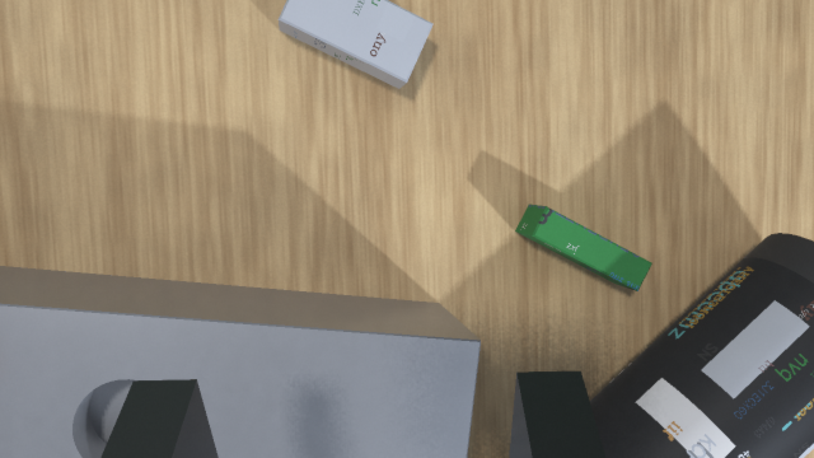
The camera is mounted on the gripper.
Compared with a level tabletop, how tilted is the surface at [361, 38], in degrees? about 0 degrees
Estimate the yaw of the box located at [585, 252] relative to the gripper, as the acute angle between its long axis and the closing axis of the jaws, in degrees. about 29 degrees
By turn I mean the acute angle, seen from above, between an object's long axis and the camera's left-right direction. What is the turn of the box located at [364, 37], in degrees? about 25 degrees
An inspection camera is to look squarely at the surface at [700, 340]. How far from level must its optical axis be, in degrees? about 18 degrees
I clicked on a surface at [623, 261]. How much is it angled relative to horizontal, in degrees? about 0 degrees
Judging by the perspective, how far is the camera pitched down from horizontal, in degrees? about 80 degrees
